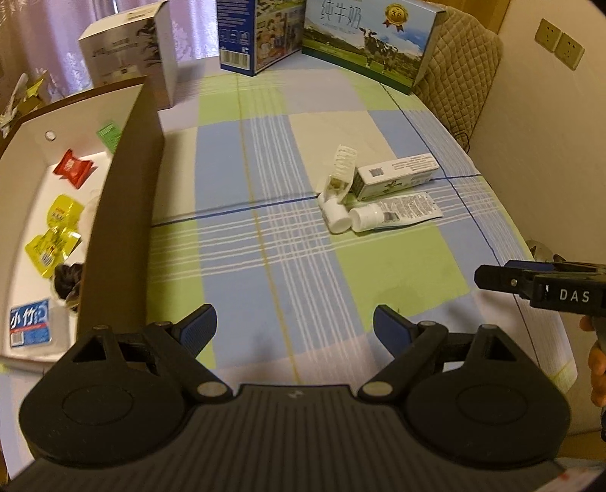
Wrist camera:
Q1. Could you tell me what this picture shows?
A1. A gripper reaches over a table with a checked cloth, where an open box of small packets sits on the left and several cartons and small white items lie around.

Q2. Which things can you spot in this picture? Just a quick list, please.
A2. Table, boxes, wrapped packets, tube, chair, wall sockets

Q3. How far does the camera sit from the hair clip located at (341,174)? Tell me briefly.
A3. It's 29.6cm away.

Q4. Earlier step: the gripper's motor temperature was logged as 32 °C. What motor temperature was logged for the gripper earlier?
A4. 32 °C

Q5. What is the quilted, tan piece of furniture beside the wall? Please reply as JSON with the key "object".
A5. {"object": "chair"}

